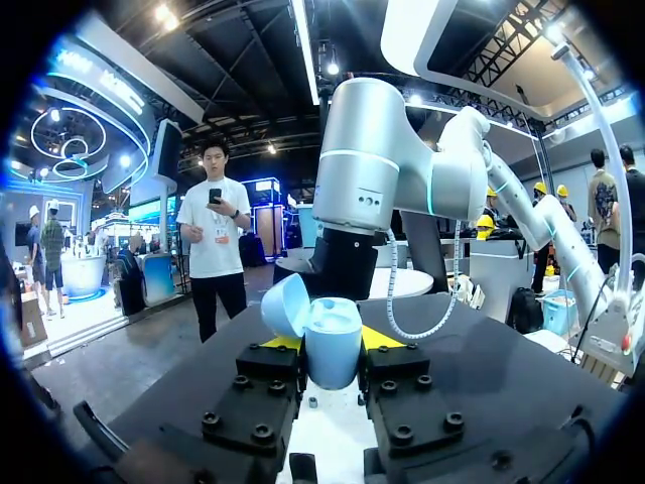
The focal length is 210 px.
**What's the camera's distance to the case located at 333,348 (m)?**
0.09 m

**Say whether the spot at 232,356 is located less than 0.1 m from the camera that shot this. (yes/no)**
No

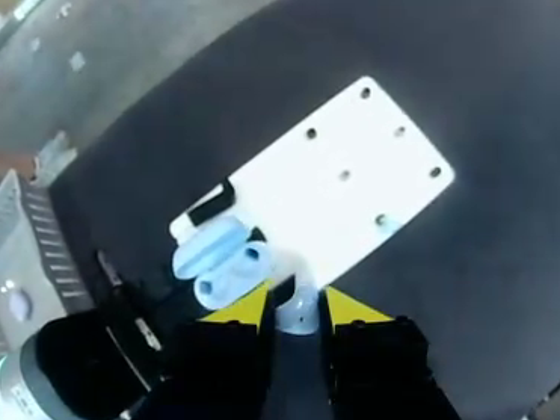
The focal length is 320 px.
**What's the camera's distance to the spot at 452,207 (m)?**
0.31 m

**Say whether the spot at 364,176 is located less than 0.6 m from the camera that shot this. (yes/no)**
Yes

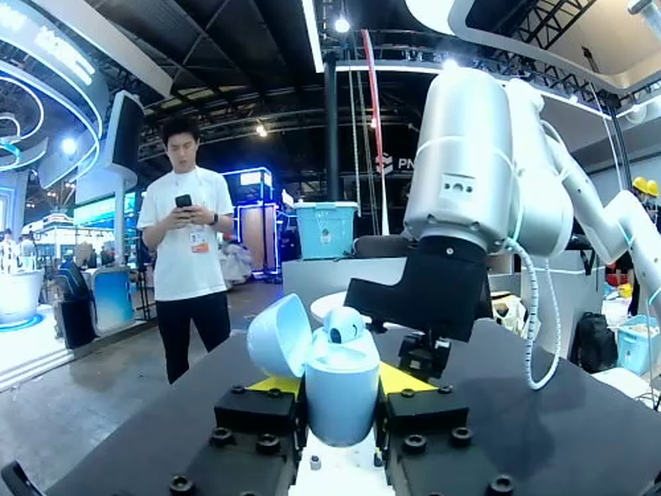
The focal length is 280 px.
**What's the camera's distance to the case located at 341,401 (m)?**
0.09 m

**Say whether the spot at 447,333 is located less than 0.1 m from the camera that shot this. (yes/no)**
No

